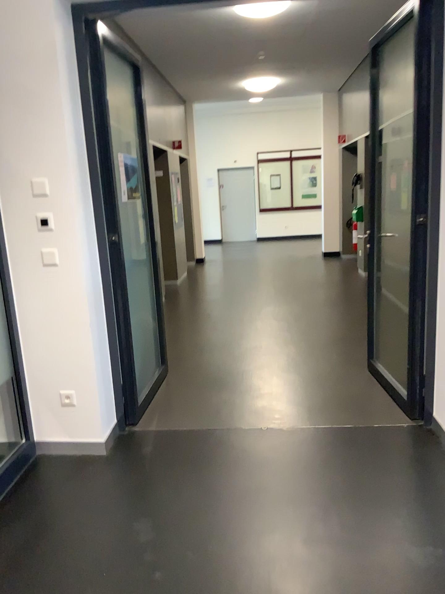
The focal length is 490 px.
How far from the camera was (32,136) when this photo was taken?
2.51 meters

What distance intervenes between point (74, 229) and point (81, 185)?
264 mm

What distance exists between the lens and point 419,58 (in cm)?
264

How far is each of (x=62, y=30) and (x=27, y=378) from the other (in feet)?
6.04

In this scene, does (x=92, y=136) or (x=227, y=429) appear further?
(x=227, y=429)

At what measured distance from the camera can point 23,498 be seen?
245cm

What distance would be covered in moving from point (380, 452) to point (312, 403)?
710 mm

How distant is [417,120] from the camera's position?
107 inches

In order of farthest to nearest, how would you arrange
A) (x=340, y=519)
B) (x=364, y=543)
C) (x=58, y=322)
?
(x=58, y=322)
(x=340, y=519)
(x=364, y=543)

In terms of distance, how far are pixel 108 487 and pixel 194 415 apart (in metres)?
0.88

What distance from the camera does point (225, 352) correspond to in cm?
446

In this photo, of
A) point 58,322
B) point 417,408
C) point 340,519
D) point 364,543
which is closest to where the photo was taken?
point 364,543

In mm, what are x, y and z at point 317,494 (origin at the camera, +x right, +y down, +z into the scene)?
(446, 941, 2342)

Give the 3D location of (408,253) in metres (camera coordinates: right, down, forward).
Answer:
(1.14, -0.26, 3.06)

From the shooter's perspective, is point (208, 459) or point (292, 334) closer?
point (208, 459)

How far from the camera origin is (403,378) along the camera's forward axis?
3.25m

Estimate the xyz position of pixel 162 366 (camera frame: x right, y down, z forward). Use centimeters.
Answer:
(-50, 58, 405)

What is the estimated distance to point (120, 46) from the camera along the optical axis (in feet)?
10.2

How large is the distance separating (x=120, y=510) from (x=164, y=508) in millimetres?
208

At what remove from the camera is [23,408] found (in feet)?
9.32

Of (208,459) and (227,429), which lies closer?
(208,459)

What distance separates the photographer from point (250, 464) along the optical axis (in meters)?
2.64

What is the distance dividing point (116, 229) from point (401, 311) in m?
1.99
